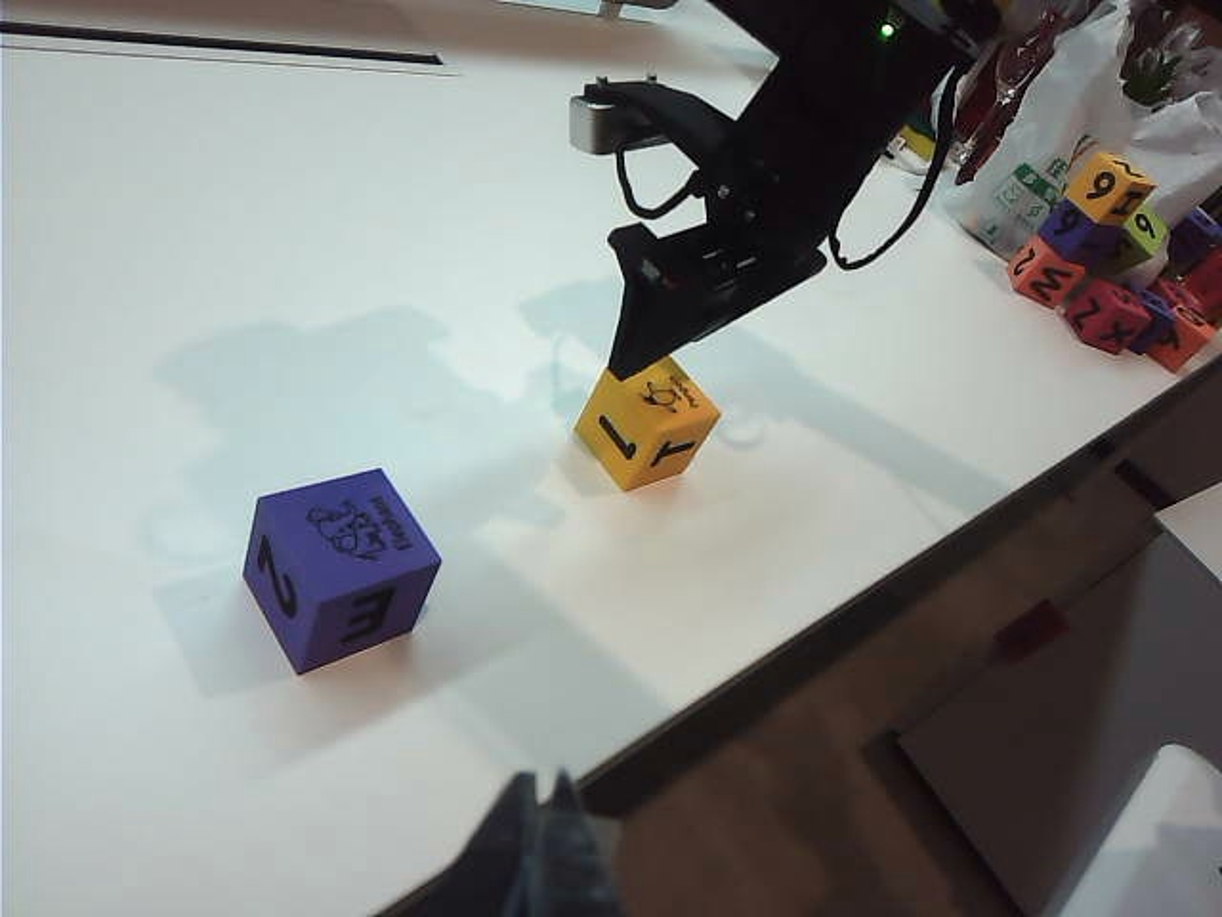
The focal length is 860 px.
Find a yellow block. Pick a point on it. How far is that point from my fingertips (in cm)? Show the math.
Where the fingertips would meet: at (542, 808), depth ≈ 9.5 cm
Yellow block: at (642, 425), depth ≈ 45.6 cm
Forward = object depth - fingertip depth = 45.6 - 9.5 = 36.1 cm
Right of the fingertips ≈ 1.7 cm
Down from the fingertips ≈ -5.7 cm
Total distance = √(forward² + right² + down²) = √(36.1² + 1.7² + (-5.7)²) = 36.6 cm
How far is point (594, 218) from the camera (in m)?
0.677
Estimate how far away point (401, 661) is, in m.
0.356
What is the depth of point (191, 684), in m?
0.317
